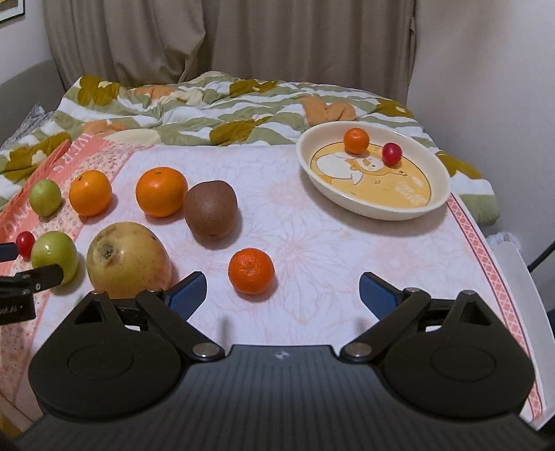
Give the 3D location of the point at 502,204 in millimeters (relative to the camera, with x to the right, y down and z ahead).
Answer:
(715, -30, 607)

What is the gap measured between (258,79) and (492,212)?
4.306 ft

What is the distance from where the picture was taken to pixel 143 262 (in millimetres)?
162

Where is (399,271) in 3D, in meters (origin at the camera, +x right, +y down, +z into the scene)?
(0.109, 0.054, 0.217)

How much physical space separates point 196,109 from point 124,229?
2.590 ft

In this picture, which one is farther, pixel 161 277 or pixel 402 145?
pixel 402 145

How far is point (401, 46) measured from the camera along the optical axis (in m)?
1.05

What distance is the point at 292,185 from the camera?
302mm

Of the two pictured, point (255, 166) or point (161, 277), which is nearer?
point (161, 277)

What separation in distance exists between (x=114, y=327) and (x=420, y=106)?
1393 millimetres

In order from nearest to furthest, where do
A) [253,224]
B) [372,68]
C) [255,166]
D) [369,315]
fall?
1. [369,315]
2. [253,224]
3. [255,166]
4. [372,68]

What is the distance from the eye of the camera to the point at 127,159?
0.34 meters

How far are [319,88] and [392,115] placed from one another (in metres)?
0.39

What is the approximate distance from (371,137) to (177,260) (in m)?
0.32

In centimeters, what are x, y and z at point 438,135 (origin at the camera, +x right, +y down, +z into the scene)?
(70.1, -34.6, 96.7)

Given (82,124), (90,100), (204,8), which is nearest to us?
(82,124)

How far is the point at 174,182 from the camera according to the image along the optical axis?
244 millimetres

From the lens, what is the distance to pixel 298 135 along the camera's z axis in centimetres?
75.1

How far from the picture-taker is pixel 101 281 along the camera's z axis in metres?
0.15

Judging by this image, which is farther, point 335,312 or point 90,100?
point 90,100

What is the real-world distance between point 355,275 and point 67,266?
26.4cm

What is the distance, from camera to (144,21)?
3.025 ft

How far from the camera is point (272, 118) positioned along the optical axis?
0.78 m
